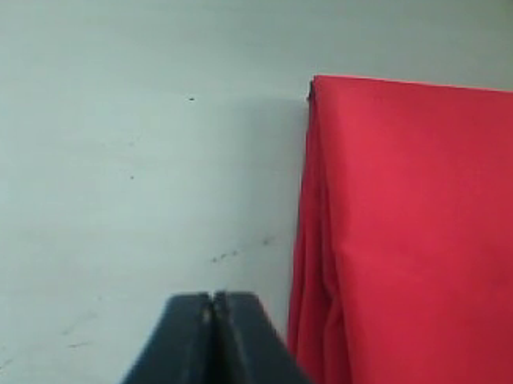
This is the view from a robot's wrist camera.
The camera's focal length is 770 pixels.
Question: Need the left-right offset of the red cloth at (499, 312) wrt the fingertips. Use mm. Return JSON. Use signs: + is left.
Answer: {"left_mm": -120}

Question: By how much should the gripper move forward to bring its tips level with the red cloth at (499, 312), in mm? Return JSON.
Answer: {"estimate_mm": 177}

